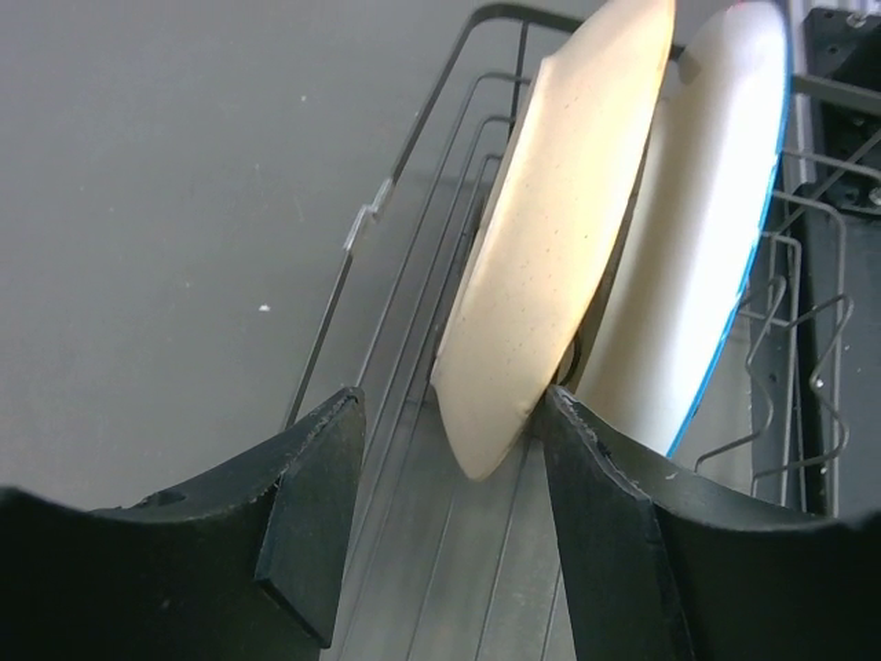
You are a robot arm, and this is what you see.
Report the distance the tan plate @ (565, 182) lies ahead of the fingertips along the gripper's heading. 0.040 m
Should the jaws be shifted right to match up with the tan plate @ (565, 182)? Yep
